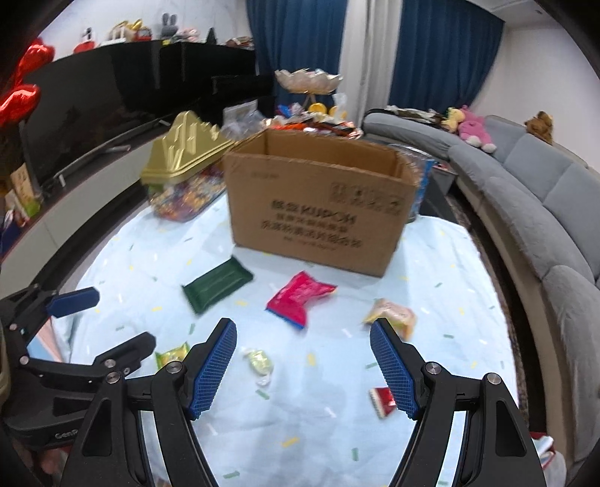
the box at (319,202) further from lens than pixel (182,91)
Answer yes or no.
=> No
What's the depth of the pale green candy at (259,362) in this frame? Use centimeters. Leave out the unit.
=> 21.4
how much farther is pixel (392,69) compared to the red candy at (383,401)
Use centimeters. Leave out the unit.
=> 155.4
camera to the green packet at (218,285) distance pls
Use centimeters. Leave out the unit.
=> 27.9
